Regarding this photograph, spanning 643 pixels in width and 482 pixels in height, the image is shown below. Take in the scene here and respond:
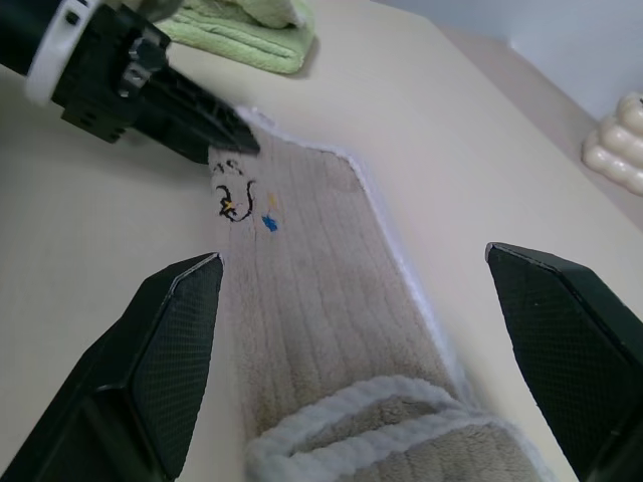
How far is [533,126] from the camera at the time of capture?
1.606 ft

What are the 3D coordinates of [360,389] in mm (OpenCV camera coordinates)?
(18, 62, 164)

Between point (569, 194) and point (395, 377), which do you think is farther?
point (569, 194)

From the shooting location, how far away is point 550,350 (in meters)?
0.076

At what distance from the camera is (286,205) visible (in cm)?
22.9

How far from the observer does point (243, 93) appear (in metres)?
0.306

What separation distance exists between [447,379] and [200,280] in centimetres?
13.7

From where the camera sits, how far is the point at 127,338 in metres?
0.064

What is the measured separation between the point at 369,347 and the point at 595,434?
4.73 inches

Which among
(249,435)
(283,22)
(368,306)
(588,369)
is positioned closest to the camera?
(588,369)

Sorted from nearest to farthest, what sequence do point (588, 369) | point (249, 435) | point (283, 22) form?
point (588, 369)
point (249, 435)
point (283, 22)

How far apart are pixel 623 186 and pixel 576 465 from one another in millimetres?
494

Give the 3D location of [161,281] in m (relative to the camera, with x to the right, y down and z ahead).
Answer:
(-0.030, 0.008, 0.076)

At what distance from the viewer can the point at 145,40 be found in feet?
0.567

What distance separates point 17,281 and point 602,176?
21.31 inches

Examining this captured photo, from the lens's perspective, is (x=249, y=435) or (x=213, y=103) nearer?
(x=249, y=435)

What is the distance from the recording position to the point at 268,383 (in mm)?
156

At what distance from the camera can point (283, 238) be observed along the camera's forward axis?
0.694 ft

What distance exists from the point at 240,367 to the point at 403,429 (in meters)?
0.068

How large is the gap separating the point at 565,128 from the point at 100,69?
556 millimetres

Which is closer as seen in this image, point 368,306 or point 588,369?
point 588,369

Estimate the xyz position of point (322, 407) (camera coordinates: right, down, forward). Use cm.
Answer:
(0.2, 6.5, 15.4)

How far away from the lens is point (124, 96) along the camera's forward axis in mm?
184
